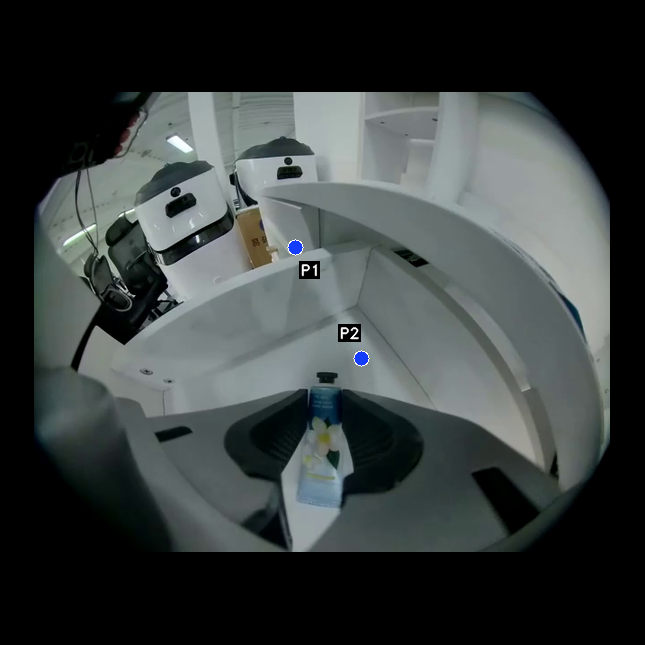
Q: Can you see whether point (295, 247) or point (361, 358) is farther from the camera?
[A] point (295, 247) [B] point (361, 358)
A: A
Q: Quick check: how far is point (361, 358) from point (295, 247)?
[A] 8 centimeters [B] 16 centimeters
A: B
